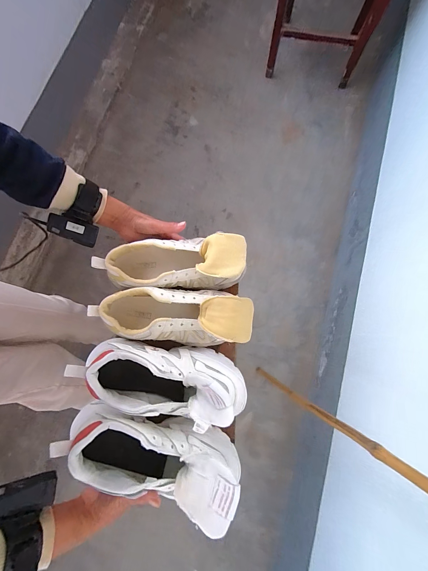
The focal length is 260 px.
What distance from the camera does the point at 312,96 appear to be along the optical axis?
1235 millimetres

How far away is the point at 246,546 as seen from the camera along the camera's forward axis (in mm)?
815

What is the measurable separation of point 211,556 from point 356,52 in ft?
6.489

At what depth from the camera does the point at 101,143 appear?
1.145 m

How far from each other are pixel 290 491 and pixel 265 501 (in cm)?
9.4

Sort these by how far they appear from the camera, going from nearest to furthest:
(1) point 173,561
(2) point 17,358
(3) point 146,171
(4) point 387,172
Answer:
(2) point 17,358 < (1) point 173,561 < (3) point 146,171 < (4) point 387,172

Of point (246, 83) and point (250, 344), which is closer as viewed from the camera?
point (250, 344)

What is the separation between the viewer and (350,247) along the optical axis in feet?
3.146

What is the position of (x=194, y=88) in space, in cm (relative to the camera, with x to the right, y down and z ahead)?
(-9.3, -92.0, 120.0)

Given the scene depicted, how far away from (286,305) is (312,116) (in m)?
0.950

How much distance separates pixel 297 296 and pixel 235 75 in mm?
1112

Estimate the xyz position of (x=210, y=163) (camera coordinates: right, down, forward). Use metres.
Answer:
(-0.015, -0.570, 1.201)

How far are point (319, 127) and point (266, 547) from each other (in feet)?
5.589

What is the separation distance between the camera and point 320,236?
42.66 inches

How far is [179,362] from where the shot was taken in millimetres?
380

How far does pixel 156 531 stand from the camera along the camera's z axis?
857mm

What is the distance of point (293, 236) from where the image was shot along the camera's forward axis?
1090 mm

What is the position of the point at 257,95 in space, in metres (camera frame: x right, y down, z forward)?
(0.206, -0.901, 1.215)

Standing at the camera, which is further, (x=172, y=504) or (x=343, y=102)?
(x=343, y=102)

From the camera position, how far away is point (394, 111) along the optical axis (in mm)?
1206

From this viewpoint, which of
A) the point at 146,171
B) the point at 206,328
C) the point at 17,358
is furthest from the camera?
the point at 146,171

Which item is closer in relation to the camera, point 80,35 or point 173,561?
point 173,561

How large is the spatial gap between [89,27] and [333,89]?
4.011 ft
